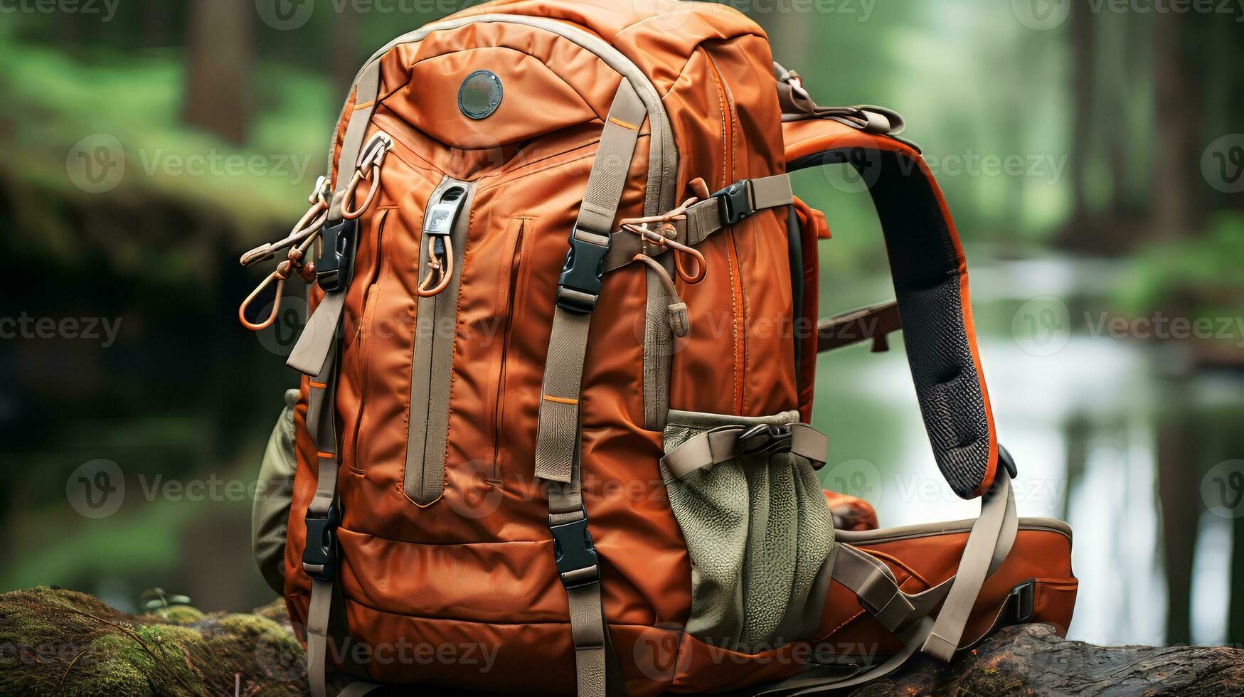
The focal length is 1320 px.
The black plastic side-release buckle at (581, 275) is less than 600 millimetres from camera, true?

no

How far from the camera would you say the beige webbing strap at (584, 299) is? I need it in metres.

about 0.955 metres

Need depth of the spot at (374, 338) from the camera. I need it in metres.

about 1.014 metres

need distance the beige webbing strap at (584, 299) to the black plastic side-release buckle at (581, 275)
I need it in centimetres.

about 1.7 centimetres

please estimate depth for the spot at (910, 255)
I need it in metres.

about 1.191 metres

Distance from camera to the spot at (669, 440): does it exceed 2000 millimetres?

no

